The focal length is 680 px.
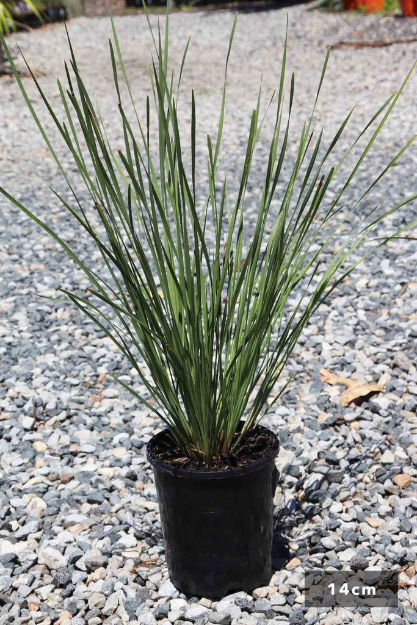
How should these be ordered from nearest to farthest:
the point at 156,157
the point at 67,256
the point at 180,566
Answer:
the point at 180,566 < the point at 67,256 < the point at 156,157

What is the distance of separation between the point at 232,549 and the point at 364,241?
2.07 metres

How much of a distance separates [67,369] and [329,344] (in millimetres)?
985

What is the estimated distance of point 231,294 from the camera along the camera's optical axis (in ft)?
4.63

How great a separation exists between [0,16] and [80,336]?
3.97 metres

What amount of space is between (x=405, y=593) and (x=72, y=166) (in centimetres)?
368

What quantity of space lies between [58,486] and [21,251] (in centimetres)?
175

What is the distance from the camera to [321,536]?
1727mm

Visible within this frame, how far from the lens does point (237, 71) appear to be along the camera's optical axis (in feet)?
23.4

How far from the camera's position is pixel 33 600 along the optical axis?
1569 mm

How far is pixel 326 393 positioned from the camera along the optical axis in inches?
89.6

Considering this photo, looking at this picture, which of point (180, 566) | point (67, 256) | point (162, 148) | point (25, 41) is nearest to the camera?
point (162, 148)

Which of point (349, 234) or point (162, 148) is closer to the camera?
point (162, 148)

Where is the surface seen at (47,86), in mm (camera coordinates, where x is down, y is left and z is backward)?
(-2178, 1552, -6508)

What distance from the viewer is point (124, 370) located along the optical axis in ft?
8.14

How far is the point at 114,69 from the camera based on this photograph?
116 centimetres

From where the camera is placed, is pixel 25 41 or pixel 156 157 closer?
pixel 156 157

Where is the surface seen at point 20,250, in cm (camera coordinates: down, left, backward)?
(-31, 95, -343)

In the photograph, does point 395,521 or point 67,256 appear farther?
point 67,256

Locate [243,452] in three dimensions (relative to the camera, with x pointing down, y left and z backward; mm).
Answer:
(315, -80, -1521)

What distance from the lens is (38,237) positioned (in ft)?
11.8

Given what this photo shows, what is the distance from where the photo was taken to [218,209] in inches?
149

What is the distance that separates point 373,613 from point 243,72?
6.44 metres
